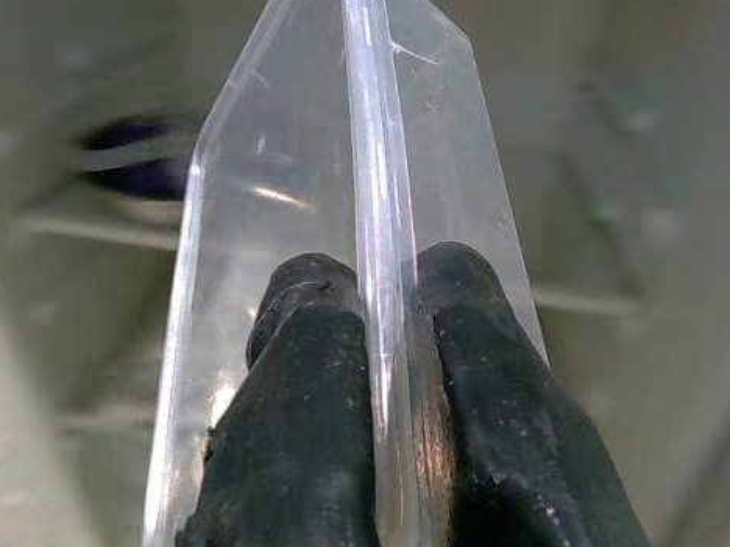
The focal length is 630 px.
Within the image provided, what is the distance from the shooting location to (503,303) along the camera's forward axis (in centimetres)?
7.6

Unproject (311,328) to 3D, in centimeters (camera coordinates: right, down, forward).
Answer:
(-0.6, 0.6, 6.8)

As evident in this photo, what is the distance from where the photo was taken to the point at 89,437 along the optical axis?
479 mm

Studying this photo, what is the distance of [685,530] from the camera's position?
1.072ft

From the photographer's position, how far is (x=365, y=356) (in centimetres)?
6.8

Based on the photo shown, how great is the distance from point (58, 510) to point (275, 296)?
1.634 feet

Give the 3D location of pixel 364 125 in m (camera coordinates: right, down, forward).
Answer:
(0.000, -0.023, 0.097)

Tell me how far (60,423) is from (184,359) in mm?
343

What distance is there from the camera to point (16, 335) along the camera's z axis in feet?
1.319

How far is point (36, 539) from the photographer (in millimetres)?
471

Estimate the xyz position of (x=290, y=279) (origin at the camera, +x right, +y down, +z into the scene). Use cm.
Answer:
(-1.0, 0.1, 8.6)

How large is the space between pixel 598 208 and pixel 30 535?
49.3 cm

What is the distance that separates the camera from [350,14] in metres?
0.110

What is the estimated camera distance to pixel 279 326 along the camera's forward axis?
0.242ft

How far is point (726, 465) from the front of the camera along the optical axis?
30.2 centimetres
